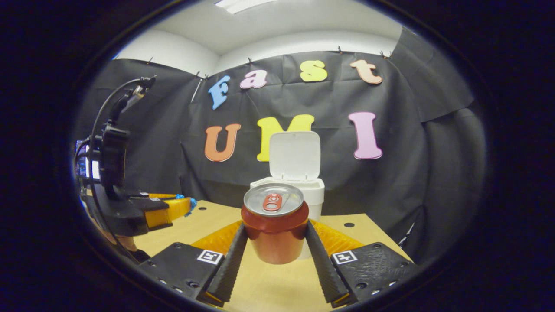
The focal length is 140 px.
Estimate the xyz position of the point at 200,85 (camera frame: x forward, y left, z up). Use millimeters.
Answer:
(1080, 825, 918)

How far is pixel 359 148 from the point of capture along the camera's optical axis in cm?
63.4

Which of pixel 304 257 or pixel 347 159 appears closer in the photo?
pixel 304 257

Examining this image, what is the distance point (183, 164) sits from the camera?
97.1cm

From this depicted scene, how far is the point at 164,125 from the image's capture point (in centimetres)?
83.3

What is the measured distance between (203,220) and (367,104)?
118.6 cm

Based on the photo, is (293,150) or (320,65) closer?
(293,150)

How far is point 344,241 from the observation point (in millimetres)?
83

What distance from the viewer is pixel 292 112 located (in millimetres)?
800

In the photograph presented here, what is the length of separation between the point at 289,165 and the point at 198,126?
927 mm

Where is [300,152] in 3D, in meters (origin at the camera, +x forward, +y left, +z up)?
(0.502, -0.080, 0.037)

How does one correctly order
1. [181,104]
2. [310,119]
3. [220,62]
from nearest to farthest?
[310,119]
[181,104]
[220,62]

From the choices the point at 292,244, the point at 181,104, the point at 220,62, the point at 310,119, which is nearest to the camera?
the point at 292,244

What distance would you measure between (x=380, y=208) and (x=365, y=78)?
0.93m

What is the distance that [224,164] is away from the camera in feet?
2.94

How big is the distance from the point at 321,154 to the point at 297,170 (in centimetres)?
27.7

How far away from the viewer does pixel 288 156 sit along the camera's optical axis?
519 mm

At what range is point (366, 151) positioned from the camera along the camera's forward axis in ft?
2.01

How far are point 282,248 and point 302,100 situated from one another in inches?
34.59

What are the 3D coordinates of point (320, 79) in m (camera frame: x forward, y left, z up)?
(0.756, -0.286, 0.633)

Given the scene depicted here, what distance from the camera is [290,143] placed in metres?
0.51

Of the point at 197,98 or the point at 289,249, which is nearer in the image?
the point at 289,249

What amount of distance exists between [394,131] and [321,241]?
0.82 meters
